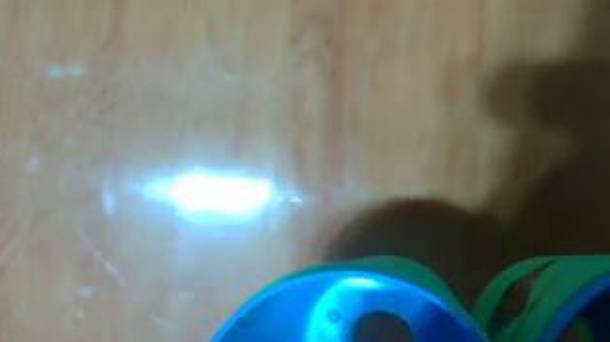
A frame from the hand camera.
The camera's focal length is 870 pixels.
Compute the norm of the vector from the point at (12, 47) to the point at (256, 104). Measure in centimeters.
10.2
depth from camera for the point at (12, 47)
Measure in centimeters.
36.6
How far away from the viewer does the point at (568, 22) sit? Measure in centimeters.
35.7
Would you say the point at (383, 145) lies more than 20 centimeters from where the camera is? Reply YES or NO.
YES
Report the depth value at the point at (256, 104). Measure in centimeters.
36.3
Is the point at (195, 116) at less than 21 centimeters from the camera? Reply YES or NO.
NO
